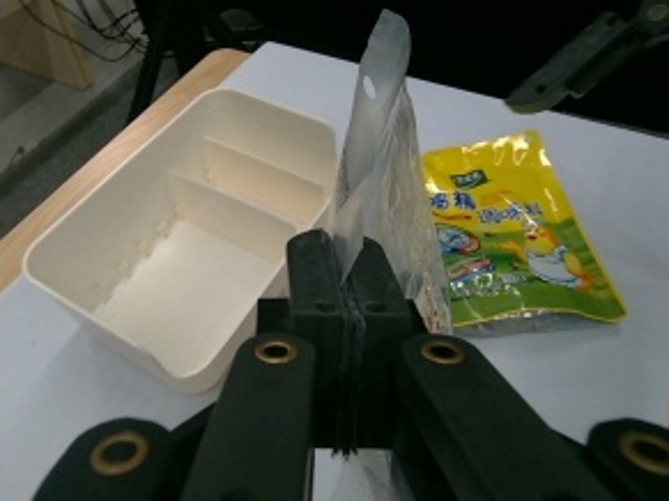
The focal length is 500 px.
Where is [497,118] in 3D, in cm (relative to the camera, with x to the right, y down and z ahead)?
(17.1, -14.1, 54.8)

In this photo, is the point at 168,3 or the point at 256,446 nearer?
the point at 256,446

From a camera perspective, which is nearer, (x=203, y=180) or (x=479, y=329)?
(x=479, y=329)

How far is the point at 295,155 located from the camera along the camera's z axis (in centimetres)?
44.1

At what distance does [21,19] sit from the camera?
4.672ft

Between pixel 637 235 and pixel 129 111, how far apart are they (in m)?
1.33

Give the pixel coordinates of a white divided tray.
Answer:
[171, 253]

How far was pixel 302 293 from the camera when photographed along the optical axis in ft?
0.28

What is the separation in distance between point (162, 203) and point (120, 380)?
0.500 ft

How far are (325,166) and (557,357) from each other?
232 millimetres

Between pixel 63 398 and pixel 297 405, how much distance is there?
1.182ft

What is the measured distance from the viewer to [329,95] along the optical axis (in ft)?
1.87

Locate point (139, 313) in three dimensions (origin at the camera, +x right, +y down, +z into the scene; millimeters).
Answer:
(-159, 51, 391)

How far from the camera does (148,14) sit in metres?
1.39

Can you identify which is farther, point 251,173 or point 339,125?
point 339,125

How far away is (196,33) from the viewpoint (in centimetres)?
147.5

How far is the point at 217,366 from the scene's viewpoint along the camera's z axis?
0.34 m

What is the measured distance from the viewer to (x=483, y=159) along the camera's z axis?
0.49 meters
